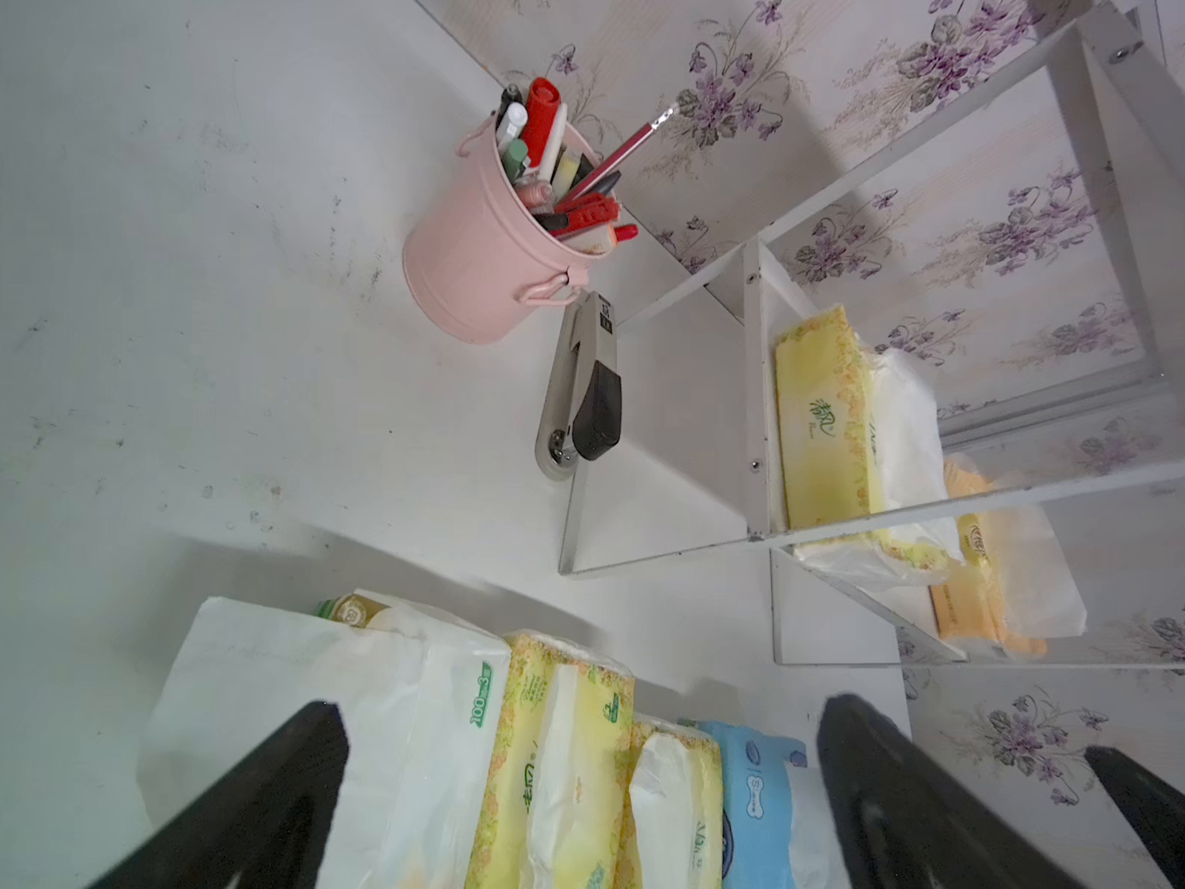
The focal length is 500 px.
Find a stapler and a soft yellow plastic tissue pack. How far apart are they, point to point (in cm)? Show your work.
Stapler: at (578, 433), depth: about 34.3 cm
Soft yellow plastic tissue pack: at (588, 844), depth: about 25.6 cm
Difference across the image: about 19.8 cm
Depth difference = 34.3 - 25.6 = 8.7 cm
Distance = sqrt(difference across the image^2 + depth difference^2) = sqrt(19.8^2 + 8.7^2) = 21.6 cm
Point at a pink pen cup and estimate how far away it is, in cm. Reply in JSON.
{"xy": [484, 264], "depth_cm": 29.2}
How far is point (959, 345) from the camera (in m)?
0.72
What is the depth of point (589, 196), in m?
0.29
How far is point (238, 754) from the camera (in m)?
0.18
